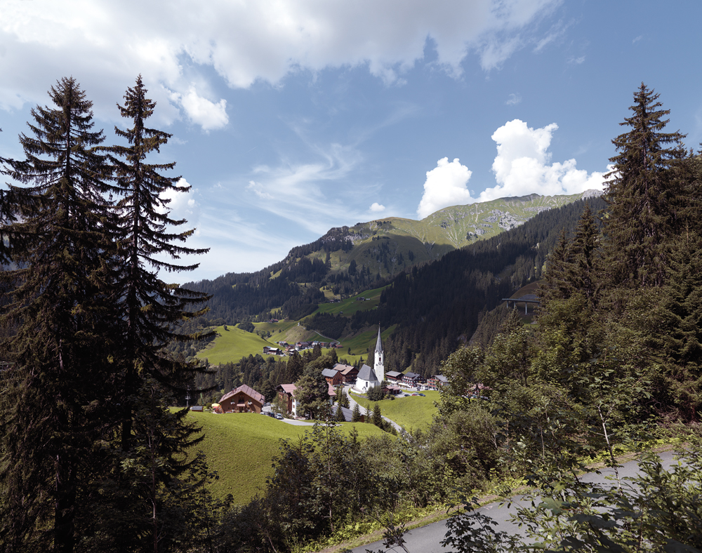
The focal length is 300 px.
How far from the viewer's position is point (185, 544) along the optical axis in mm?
10938

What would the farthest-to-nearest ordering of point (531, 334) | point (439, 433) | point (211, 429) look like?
point (211, 429)
point (531, 334)
point (439, 433)

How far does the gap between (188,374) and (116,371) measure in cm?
294

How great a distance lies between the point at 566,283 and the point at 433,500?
2630 centimetres

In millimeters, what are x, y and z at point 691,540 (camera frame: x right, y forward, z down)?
(3959, 3482, 3062)

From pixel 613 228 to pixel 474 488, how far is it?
82.4 feet

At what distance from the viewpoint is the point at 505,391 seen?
21250 mm

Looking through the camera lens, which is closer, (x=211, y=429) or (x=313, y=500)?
(x=313, y=500)

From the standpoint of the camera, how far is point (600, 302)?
25.5 m

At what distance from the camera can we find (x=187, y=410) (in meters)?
13.8

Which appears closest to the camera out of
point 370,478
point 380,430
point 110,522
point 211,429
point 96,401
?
point 110,522

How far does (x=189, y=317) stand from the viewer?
14398mm

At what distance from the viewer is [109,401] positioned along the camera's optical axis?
12.4m

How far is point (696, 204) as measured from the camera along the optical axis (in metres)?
22.6

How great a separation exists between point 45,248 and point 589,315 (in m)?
36.6

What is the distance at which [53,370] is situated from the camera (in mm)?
11695

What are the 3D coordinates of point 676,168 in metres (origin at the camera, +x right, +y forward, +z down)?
(24.55, 22.62, -8.13)

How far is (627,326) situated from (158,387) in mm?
27213

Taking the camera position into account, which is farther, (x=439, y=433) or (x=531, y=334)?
(x=531, y=334)

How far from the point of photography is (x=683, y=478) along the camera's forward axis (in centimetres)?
434

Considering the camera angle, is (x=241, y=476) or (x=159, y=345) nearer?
(x=159, y=345)

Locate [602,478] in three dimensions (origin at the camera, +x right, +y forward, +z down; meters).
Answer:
(9.65, 11.49, 7.76)

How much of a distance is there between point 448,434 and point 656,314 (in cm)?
1369
